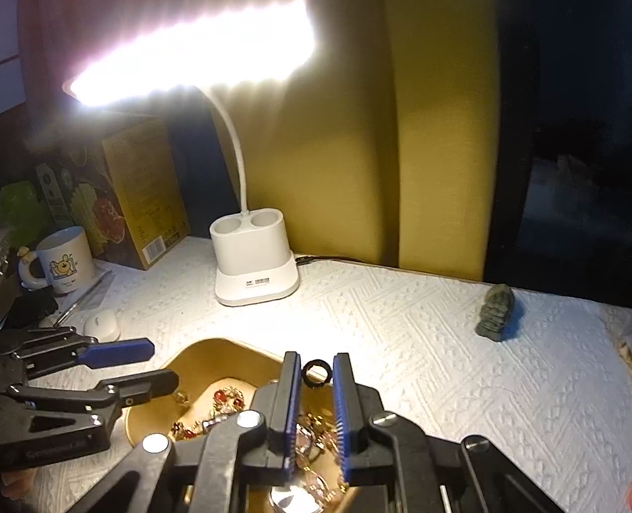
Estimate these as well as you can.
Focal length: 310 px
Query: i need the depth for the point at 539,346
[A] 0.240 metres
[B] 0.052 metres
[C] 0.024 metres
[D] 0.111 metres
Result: A
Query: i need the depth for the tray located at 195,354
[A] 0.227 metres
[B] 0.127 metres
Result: A
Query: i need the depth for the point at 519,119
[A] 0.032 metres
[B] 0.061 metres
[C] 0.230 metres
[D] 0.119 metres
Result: C
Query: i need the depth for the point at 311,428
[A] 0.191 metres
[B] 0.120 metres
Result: A
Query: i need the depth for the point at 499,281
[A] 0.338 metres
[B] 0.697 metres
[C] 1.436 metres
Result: A
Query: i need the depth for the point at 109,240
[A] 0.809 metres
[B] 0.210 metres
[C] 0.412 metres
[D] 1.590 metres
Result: C
